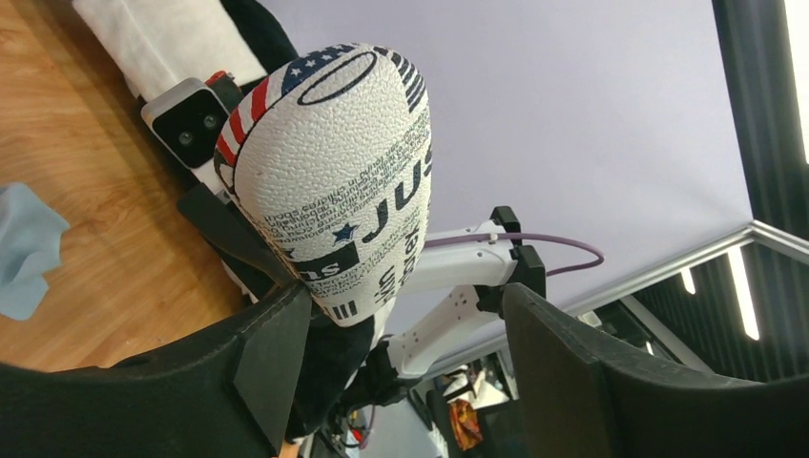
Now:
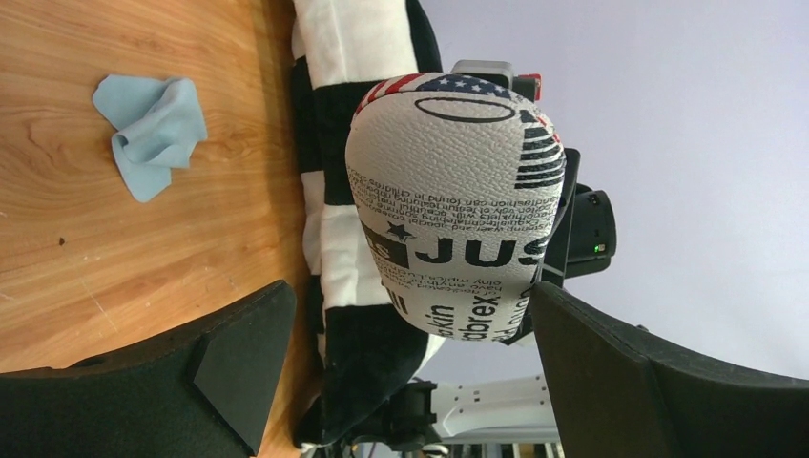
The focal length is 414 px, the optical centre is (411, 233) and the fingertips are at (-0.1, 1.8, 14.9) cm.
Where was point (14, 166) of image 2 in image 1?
out of view
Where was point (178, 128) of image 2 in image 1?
[30, 234]
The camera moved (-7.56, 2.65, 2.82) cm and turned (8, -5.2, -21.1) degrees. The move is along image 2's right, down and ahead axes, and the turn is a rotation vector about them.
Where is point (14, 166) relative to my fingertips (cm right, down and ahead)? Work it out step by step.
Match in image 1: out of view, so can't triangulate
Depth ≈ 21.5 cm
Right of the camera ≈ -21.0 cm
Down from the camera ≈ -3.5 cm
From the fingertips = (right, down, depth) − fingertips = (-21.0, -3.5, 21.5) − (-0.1, 1.8, 14.9) = (-20.9, -5.3, 6.6) cm
Between the fingers? no
